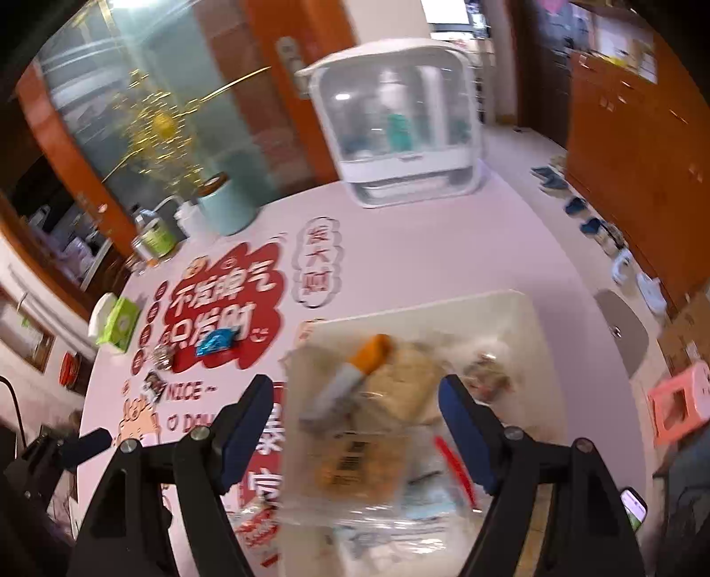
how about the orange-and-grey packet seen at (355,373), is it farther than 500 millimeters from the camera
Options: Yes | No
No
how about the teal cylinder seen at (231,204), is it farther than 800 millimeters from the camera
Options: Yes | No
No
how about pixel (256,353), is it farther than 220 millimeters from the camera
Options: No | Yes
Yes
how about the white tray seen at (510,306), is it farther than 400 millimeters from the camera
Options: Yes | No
No
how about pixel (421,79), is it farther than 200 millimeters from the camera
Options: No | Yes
Yes
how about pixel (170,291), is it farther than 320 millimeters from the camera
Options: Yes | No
Yes
